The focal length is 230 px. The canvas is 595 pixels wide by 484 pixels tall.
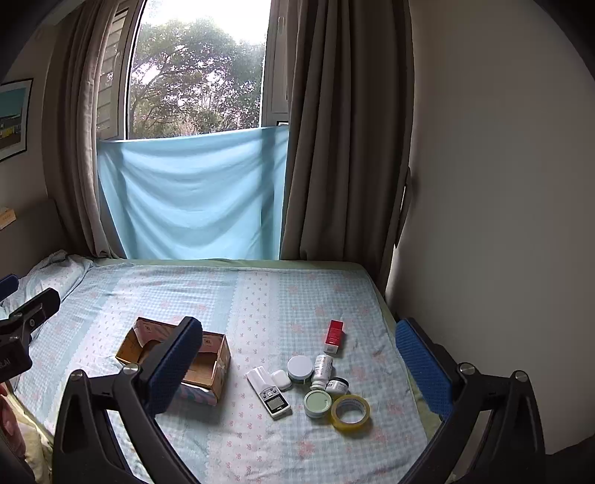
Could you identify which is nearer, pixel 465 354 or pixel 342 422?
pixel 342 422

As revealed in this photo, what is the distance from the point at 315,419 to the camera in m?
0.467

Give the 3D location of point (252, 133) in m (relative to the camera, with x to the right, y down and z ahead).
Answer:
(-0.228, -0.612, 1.026)

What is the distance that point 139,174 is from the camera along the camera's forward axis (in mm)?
1041

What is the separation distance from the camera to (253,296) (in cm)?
87.5

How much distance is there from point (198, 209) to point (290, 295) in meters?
0.737

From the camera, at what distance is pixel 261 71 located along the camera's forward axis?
894 mm

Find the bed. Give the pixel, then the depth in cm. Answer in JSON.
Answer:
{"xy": [260, 298], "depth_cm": 87.2}

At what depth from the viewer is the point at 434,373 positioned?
0.234 feet

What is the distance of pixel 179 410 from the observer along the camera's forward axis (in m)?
0.444

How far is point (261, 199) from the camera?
3.919ft

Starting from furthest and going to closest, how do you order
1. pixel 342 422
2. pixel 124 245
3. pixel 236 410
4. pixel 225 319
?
1. pixel 124 245
2. pixel 225 319
3. pixel 236 410
4. pixel 342 422

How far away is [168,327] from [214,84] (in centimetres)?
116.8

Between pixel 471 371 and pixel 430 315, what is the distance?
86.6cm

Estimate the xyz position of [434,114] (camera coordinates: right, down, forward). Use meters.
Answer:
(0.541, -0.556, 0.656)

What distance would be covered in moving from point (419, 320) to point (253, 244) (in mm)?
975

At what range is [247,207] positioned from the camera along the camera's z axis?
3.968ft

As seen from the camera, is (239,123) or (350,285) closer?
(350,285)
